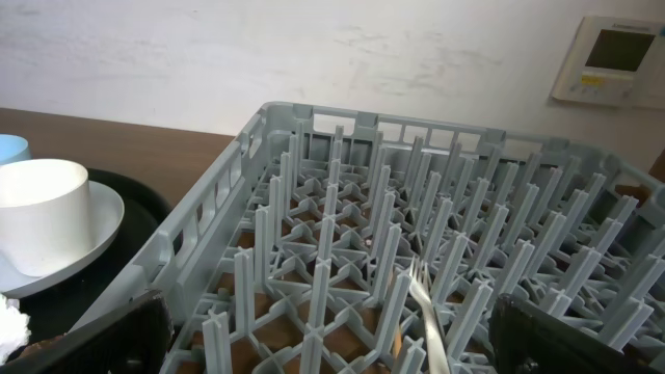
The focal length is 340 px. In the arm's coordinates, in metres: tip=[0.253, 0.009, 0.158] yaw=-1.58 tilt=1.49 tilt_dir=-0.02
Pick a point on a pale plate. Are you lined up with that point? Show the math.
Pale plate: pixel (19, 285)
Spot straight below the gripper: below the image
Gap right in the image: about -0.245 m
Gap up in the image: about 0.136 m
Image right, in the arm's axes = (cos(yaw), sin(yaw)) = (cos(-1.58), sin(-1.58)) = (-0.009, -1.000)
Image up, in the arm's axes = (-sin(yaw), cos(yaw)) = (1.000, -0.009)
Move = gap right * image right + gap up * image up = -0.245 * (-0.009, -1.000) + 0.136 * (1.000, -0.009) = (0.138, 0.244) m
Target = tip + move = (0.253, 0.009) + (0.138, 0.244) = (0.391, 0.253) m
Distance to move = sqrt(0.138^2 + 0.244^2) = 0.280 m
Lined up (within 0.02 m)? 0.280 >= 0.02, so no
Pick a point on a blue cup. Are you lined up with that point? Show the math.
Blue cup: pixel (17, 144)
Spot straight below the gripper: below the image
Gap right in the image: about -0.291 m
Gap up in the image: about 0.227 m
Image right, in the arm's axes = (cos(yaw), sin(yaw)) = (cos(-1.58), sin(-1.58)) = (-0.009, -1.000)
Image up, in the arm's axes = (-sin(yaw), cos(yaw)) = (1.000, -0.009)
Move = gap right * image right + gap up * image up = -0.291 * (-0.009, -1.000) + 0.227 * (1.000, -0.009) = (0.230, 0.289) m
Target = tip + move = (0.253, 0.009) + (0.230, 0.289) = (0.483, 0.298) m
Distance to move = sqrt(0.230^2 + 0.289^2) = 0.369 m
Lined up (within 0.02 m)? 0.369 >= 0.02, so no
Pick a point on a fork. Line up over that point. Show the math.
Fork: pixel (419, 271)
Spot straight below the gripper: below the image
Gap right in the image: about 0.103 m
Gap up in the image: about 0.184 m
Image right, in the arm's axes = (cos(yaw), sin(yaw)) = (cos(-1.58), sin(-1.58)) = (-0.009, -1.000)
Image up, in the arm's axes = (-sin(yaw), cos(yaw)) = (1.000, -0.009)
Move = gap right * image right + gap up * image up = 0.103 * (-0.009, -1.000) + 0.184 * (1.000, -0.009) = (0.183, -0.105) m
Target = tip + move = (0.253, 0.009) + (0.183, -0.105) = (0.436, -0.096) m
Distance to move = sqrt(0.183^2 + (-0.105)^2) = 0.211 m
Lined up before the move (within 0.02 m)? 0.211 >= 0.02, so no
